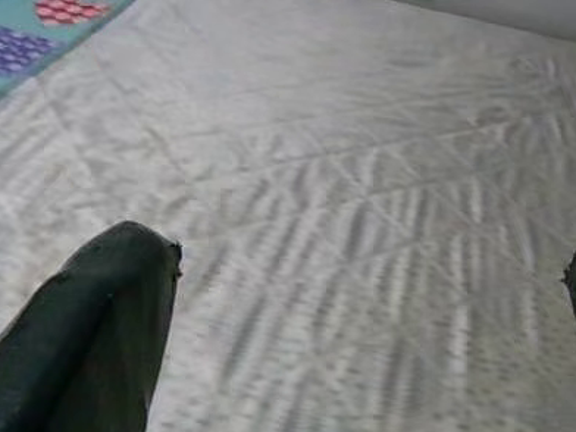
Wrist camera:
pixel 293,44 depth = 1010 millimeters
pixel 237,271 distance from pixel 532,247 = 342 millimeters
depth order pixel 428,263 vs pixel 559,199 - farther = pixel 559,199
distant one of pixel 373,356, pixel 532,247 = pixel 532,247
pixel 238,21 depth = 1057 millimeters
